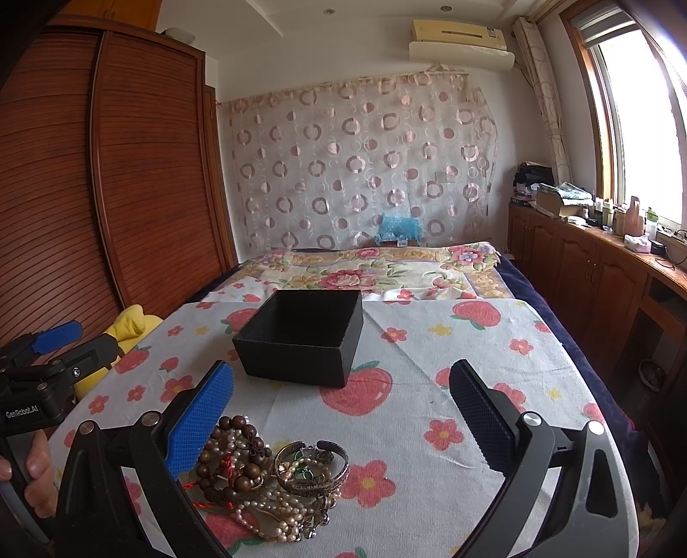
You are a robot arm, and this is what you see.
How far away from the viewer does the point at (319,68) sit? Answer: 1.631 m
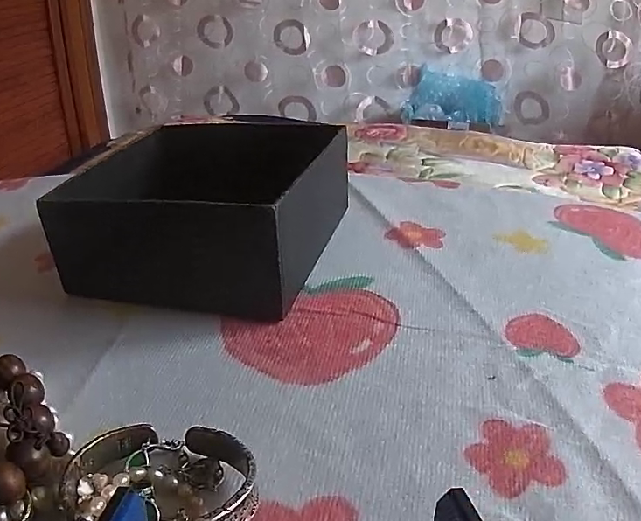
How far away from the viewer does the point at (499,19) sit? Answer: 1.866 m
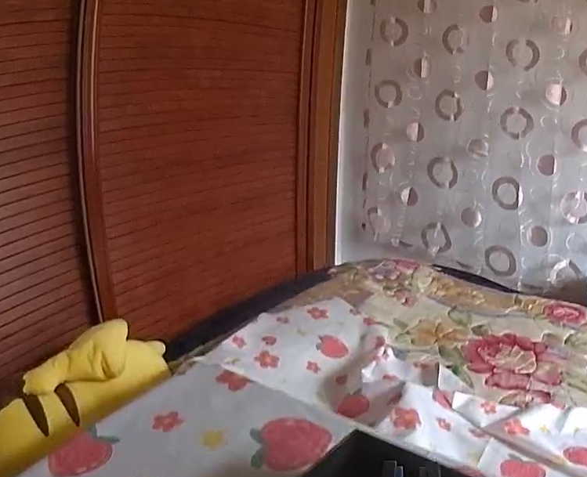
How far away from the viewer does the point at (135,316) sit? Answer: 1.076 m
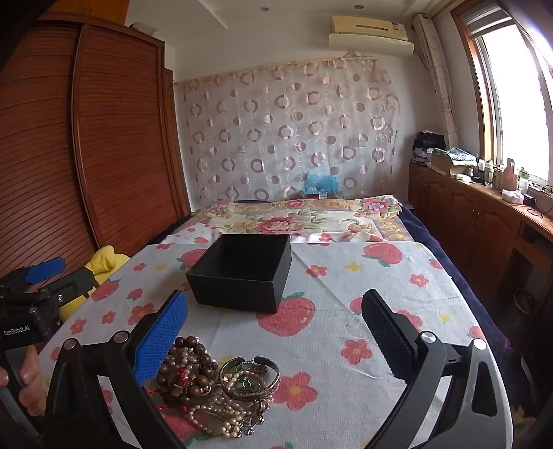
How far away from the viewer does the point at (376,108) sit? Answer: 1.666 m
